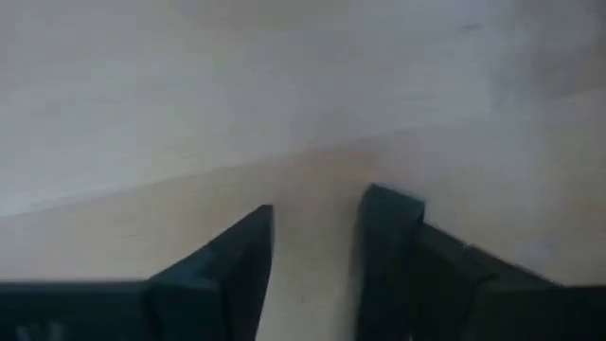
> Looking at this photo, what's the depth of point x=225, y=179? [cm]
11.8
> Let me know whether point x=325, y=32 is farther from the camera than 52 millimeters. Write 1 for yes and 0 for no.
1
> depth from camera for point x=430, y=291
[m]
0.075
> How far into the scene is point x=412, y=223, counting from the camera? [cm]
8.6
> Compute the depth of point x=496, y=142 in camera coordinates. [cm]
10.9
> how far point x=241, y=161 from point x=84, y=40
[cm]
8.0
